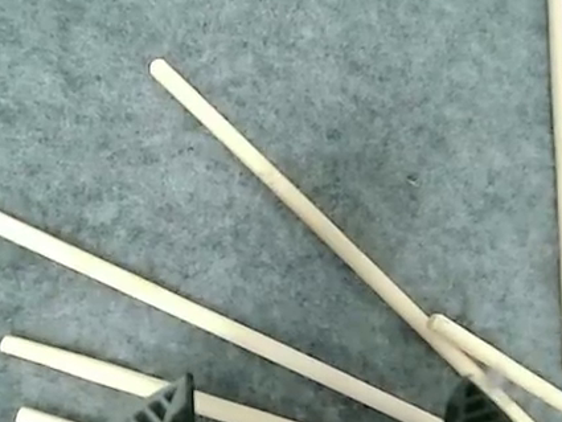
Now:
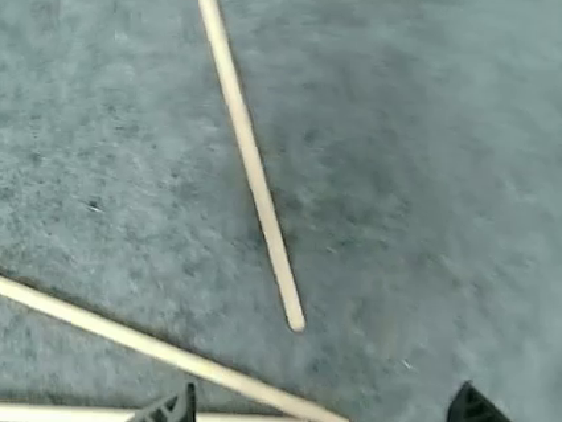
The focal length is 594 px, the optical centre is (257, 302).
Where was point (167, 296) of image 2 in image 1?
[452, 295]
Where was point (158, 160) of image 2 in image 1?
[479, 163]
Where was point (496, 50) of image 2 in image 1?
out of view
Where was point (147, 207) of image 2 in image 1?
[459, 200]
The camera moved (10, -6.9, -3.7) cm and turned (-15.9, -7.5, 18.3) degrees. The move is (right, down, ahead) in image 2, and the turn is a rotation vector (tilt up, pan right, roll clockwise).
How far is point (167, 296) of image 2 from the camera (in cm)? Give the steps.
Match in image 1: (452, 295)
Lens distortion: small
Corrected for the turn = (452, 295) rotated by (15.9, 7.5, -18.3) degrees = (515, 40)
Disparity in x = 515 - 167 = 348 px
Pixels from centre = 515 - 257 = 258 px
Depth = (focal length * move right - pixels from centre * move ahead) / disparity = (594 * 10 - 258 * (-3.7)) / 348 = (5940 - (-954.6)) / 348 = 6894.6 / 348 = 19.8 cm
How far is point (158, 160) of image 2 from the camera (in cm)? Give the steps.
Match in image 1: (479, 163)
Lens distortion: small
Corrected for the turn = (479, 163) rotated by (15.9, 7.5, -18.3) degrees = (513, -134)
Disparity in x = 513 - 158 = 355 px
Pixels from centre = 513 - 257 = 256 px
Depth = (focal length * move right - pixels from centre * move ahead) / disparity = (594 * 10 - 256 * (-3.7)) / 355 = (5940 - (-947.2)) / 355 = 6887.2 / 355 = 19.4 cm
